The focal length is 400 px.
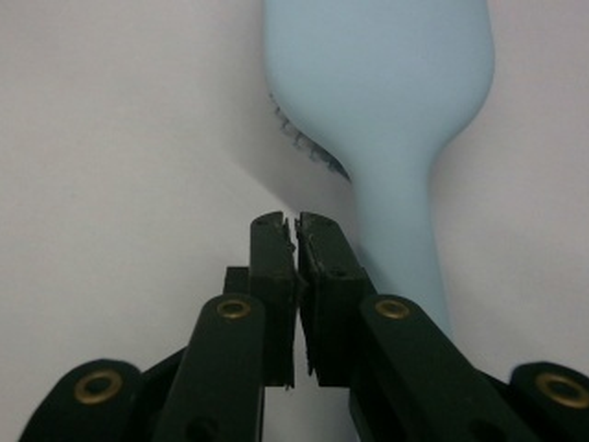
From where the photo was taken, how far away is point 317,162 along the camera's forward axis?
0.145 meters

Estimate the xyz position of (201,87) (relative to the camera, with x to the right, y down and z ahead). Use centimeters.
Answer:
(-3.7, -5.2, 15.4)

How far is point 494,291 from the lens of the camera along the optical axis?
134 millimetres

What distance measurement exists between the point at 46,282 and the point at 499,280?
0.487ft

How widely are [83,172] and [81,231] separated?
0.075 feet

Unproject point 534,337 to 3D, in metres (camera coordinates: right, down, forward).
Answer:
(0.073, 0.036, 0.130)

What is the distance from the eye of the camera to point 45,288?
0.125 metres

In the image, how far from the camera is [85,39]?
159mm

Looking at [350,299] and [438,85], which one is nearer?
[350,299]

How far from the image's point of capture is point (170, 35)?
161 mm

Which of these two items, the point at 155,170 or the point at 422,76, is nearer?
the point at 422,76

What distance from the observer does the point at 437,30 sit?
0.117m

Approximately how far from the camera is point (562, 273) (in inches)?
5.39

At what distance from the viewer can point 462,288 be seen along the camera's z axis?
13.4 cm

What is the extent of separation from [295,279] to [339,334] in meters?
0.013

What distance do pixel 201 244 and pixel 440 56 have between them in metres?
0.092

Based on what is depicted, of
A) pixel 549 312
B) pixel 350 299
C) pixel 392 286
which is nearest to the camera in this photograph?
pixel 350 299
